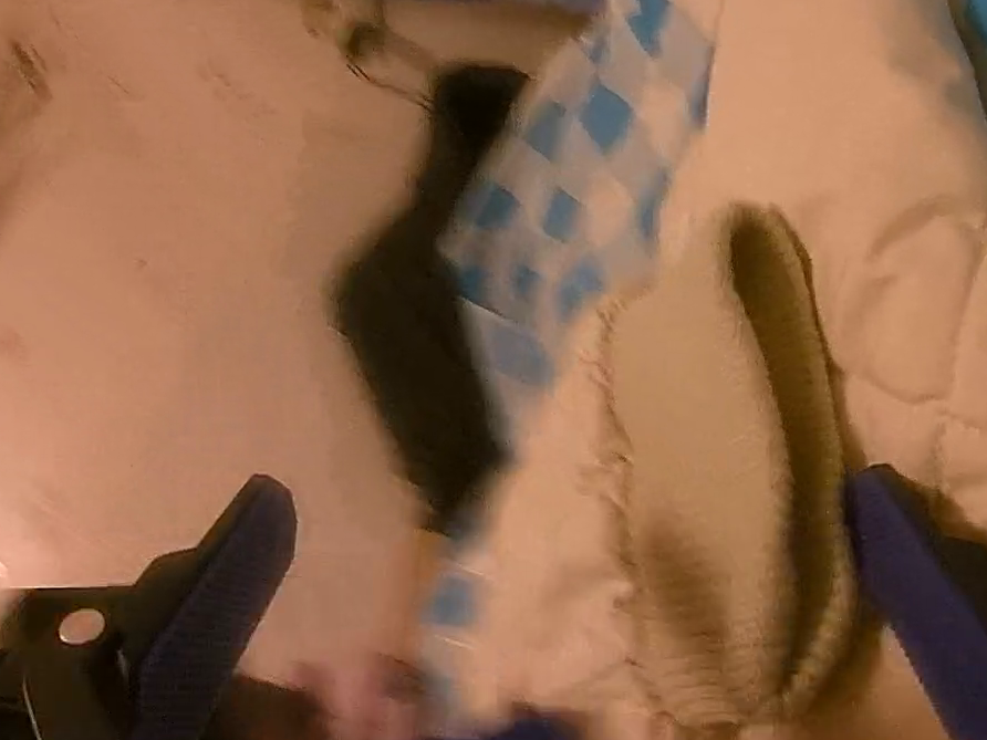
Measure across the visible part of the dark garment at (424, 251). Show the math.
Real size ≈ 52.8 cm
Edge pixels: (409, 480), (436, 84)
Size in pixels = √((436 − 409)² + (480 − 84)²) = 397 px
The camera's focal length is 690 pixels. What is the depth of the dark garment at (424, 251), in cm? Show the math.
Depth = focal length × real size / size in pixels = 690 × 52.8 / 397 = 91.8 cm
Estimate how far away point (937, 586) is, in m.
0.076
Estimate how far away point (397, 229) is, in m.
0.953
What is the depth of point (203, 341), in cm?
106.1
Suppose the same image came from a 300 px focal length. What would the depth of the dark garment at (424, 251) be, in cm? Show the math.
Depth = focal length × real size / size in pixels = 300 × 52.8 / 397 = 39.9 cm
